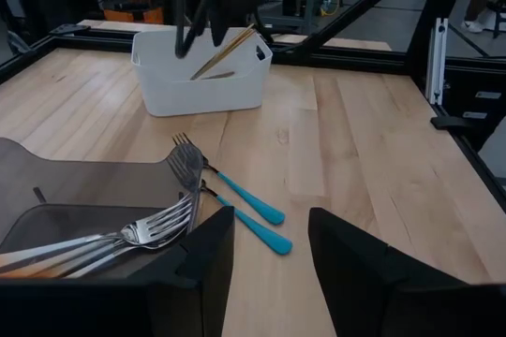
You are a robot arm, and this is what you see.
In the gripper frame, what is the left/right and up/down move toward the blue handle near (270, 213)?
1.2 cm right and 9.2 cm down
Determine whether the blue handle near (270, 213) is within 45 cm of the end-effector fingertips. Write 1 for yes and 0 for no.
1
